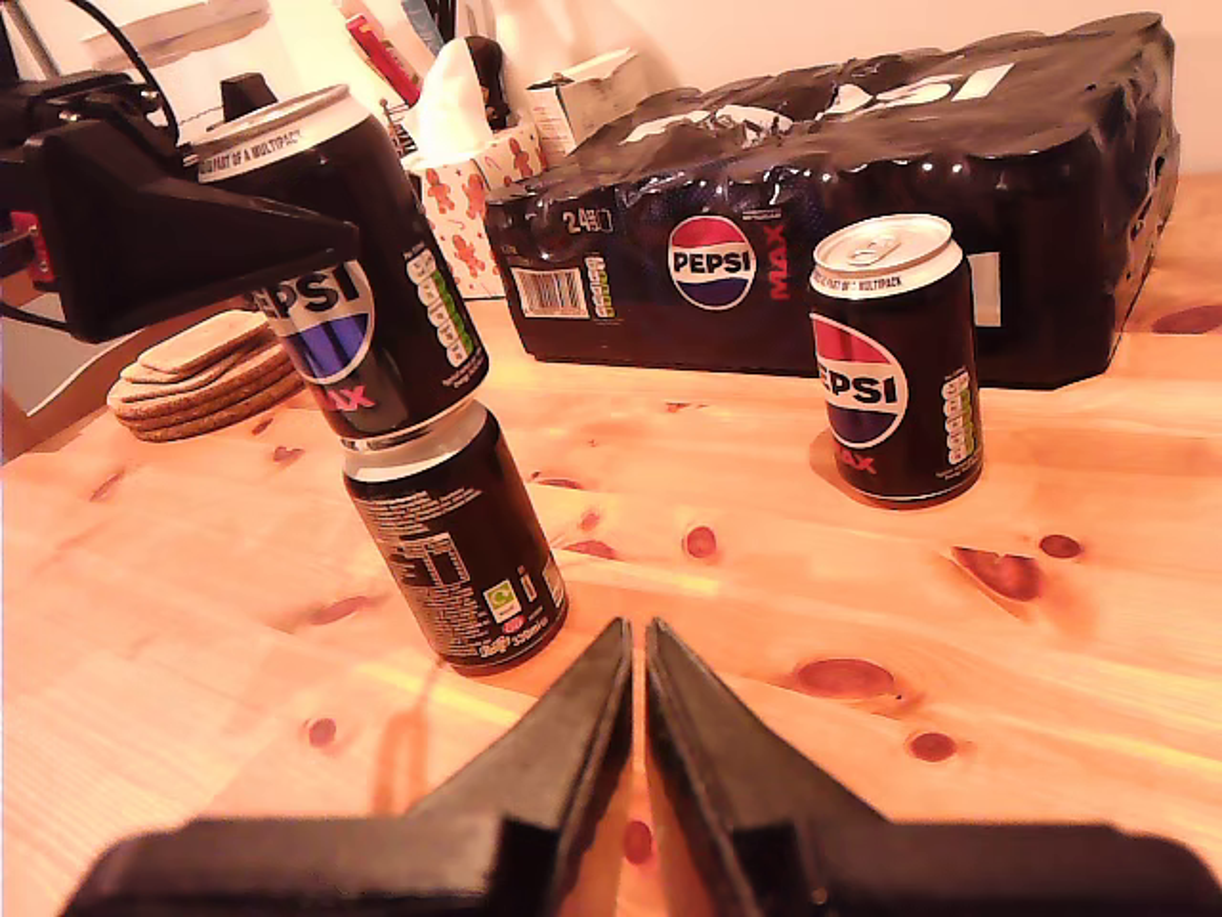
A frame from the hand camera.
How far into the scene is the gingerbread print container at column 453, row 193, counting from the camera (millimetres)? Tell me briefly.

Estimated at 736 millimetres.

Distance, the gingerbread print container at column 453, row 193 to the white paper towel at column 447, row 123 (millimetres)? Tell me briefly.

Roughly 64 millimetres.

